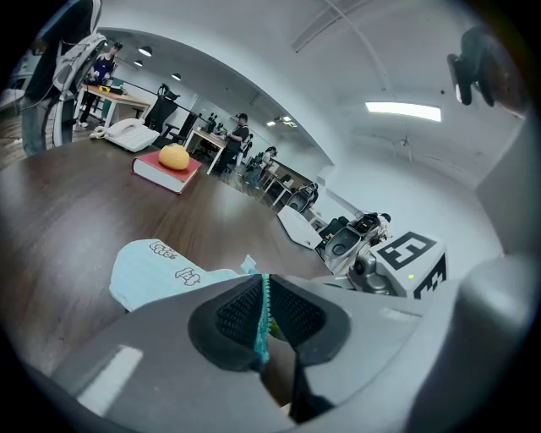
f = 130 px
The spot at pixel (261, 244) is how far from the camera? It's roughly 1.4 feet from the lens.
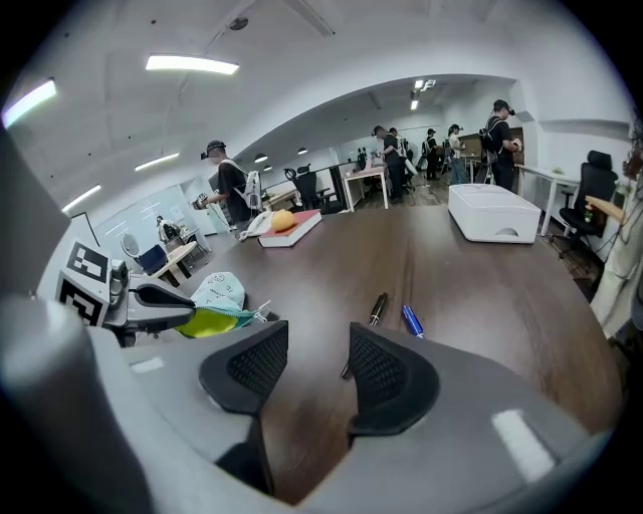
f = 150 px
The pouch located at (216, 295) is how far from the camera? It's roughly 0.9 feet from the lens.
